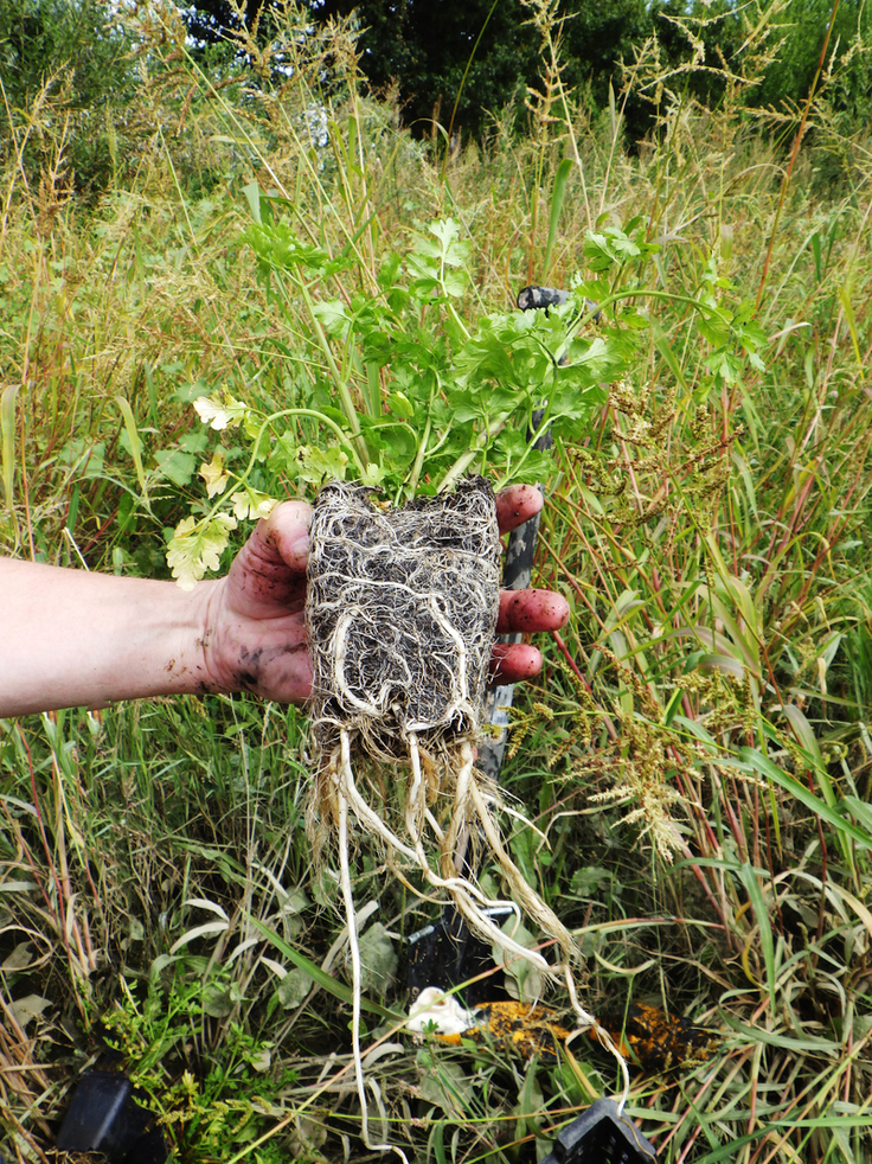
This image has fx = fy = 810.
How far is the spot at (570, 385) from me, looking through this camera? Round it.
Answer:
46 centimetres
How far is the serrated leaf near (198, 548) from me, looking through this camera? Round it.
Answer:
42 centimetres
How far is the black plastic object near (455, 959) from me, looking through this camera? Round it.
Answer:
54 centimetres
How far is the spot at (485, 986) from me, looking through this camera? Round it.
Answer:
56 centimetres
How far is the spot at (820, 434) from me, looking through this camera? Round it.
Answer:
67 centimetres
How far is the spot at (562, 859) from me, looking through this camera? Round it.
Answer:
58 centimetres
